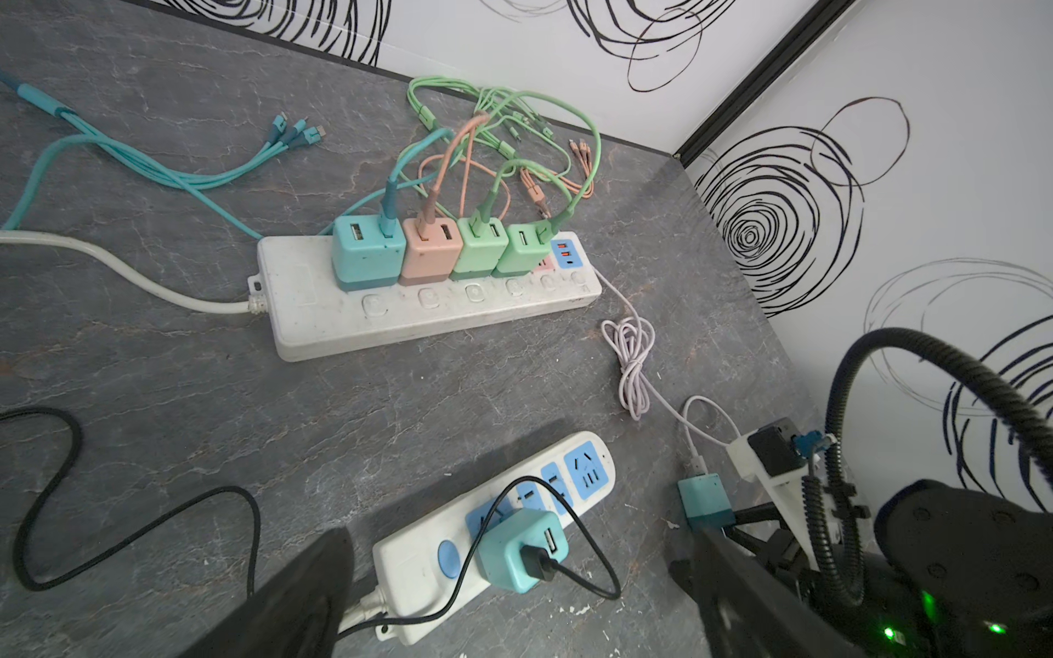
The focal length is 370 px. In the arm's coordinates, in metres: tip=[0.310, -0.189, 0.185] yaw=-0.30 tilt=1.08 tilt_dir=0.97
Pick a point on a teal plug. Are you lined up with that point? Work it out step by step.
Teal plug: at (532, 526)
Where the gripper would land if it went straight down: (393, 554)
Error right in the picture ~ 0.064 m
Error up in the picture ~ 0.013 m
Picture right, in the arm's axes = (cos(yaw), sin(yaw)) = (cos(-0.30), sin(-0.30)) = (0.955, -0.296)
Picture up, in the arm's axes = (-sin(yaw), cos(yaw)) = (0.296, 0.955)
Move = error right * picture right + error up * picture up = 0.064 * (0.955, -0.296) + 0.013 * (0.296, 0.955) = (0.065, -0.007) m
Target = tip + move = (0.310, -0.189) + (0.065, -0.007) = (0.375, -0.196) m
Distance to move = sqrt(0.065**2 + (-0.007)**2) = 0.065 m
Lined up (within 0.02 m)? 0.065 >= 0.02, so no
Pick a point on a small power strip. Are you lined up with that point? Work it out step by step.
Small power strip: at (327, 321)
Where the gripper would land if it went straight down: (393, 554)
Error right in the picture ~ -0.066 m
Error up in the picture ~ 0.126 m
Picture right, in the arm's axes = (cos(yaw), sin(yaw)) = (cos(-0.30), sin(-0.30)) = (0.955, -0.296)
Picture up, in the arm's axes = (-sin(yaw), cos(yaw)) = (0.296, 0.955)
Move = error right * picture right + error up * picture up = -0.066 * (0.955, -0.296) + 0.126 * (0.296, 0.955) = (-0.026, 0.140) m
Target = tip + move = (0.310, -0.189) + (-0.026, 0.140) = (0.284, -0.049) m
Distance to move = sqrt((-0.026)**2 + 0.140**2) = 0.142 m
Lined up (within 0.02 m)? 0.142 >= 0.02, so no
